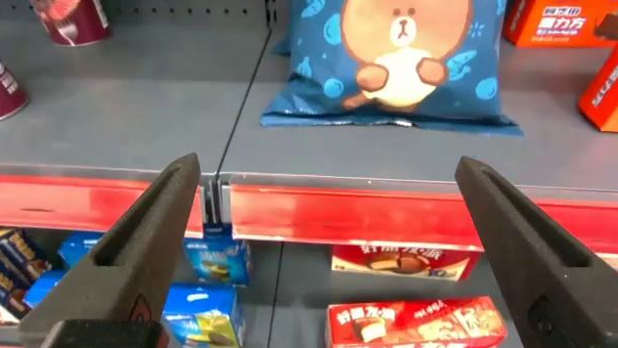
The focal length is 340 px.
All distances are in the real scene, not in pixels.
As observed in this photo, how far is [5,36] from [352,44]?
0.460 m

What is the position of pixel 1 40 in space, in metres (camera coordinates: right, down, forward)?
(-0.384, -0.167, 0.413)

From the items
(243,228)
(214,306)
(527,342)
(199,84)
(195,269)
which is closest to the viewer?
(527,342)

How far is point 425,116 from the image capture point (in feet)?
0.953

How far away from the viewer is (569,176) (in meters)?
0.241

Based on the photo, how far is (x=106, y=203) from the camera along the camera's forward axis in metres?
0.245

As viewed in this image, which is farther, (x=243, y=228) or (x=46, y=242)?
(x=46, y=242)

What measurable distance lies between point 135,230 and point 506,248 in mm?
100

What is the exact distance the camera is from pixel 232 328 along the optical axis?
502 mm

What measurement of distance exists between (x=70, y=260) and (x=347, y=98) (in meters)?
0.533

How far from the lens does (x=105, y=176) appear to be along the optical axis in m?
0.245

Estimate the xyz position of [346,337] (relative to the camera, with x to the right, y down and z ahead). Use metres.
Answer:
(0.053, 0.230, 0.469)

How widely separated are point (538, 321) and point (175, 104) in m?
0.312

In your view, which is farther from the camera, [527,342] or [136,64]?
[136,64]

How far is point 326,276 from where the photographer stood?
656 mm

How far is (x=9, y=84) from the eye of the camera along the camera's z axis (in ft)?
0.944

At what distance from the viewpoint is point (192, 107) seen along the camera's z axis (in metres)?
0.309
